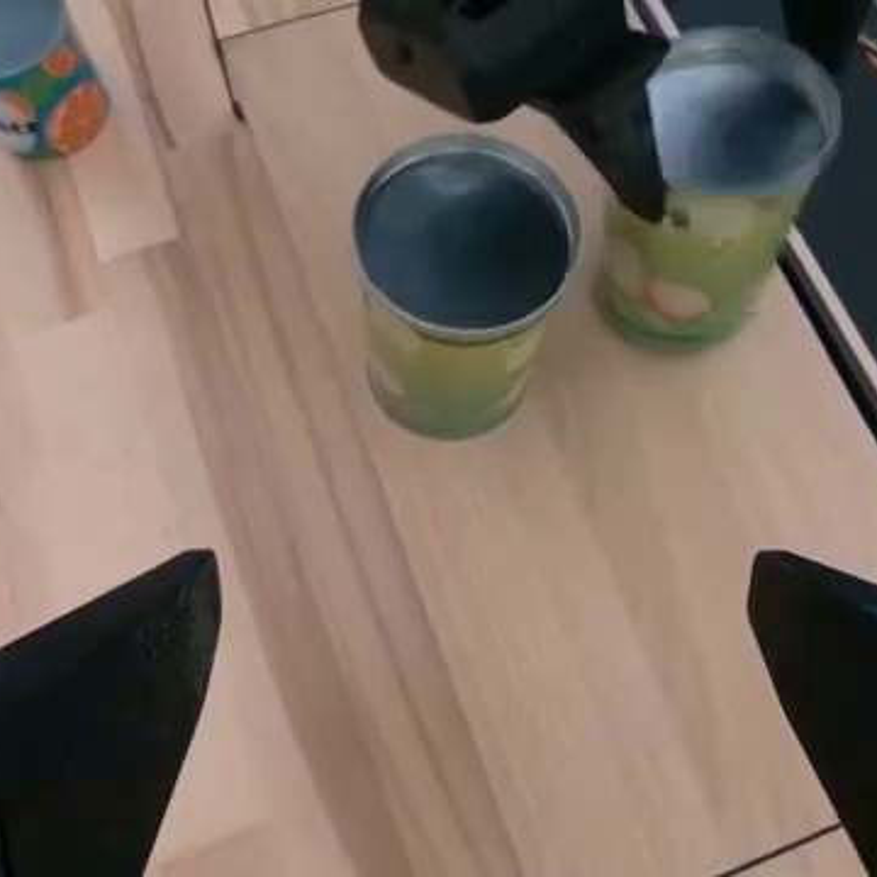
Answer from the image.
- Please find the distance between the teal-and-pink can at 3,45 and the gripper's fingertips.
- The teal-and-pink can at 3,45 sits 38.5 cm from the gripper's fingertips.
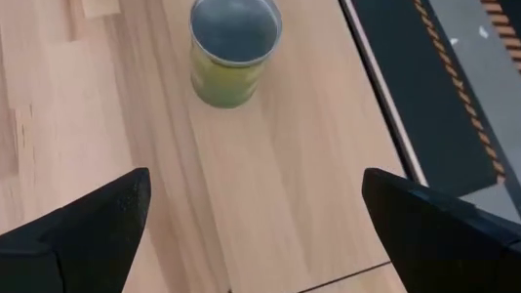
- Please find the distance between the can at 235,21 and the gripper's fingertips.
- The can at 235,21 sits 15.8 cm from the gripper's fingertips.
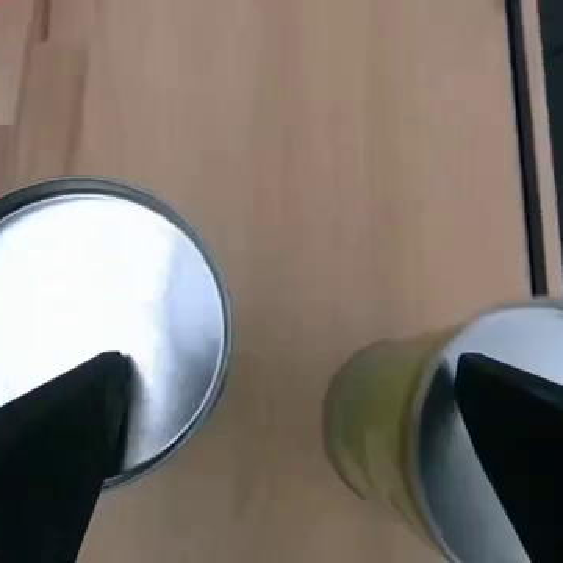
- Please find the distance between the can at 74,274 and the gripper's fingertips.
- The can at 74,274 sits 5.4 cm from the gripper's fingertips.
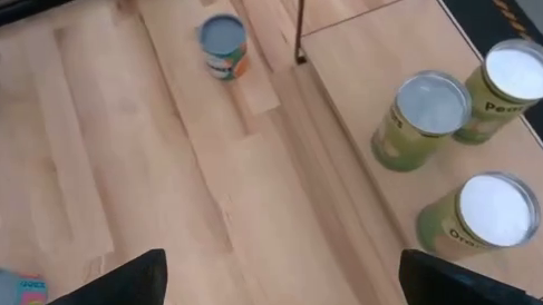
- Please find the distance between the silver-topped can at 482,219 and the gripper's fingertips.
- The silver-topped can at 482,219 sits 26.8 cm from the gripper's fingertips.
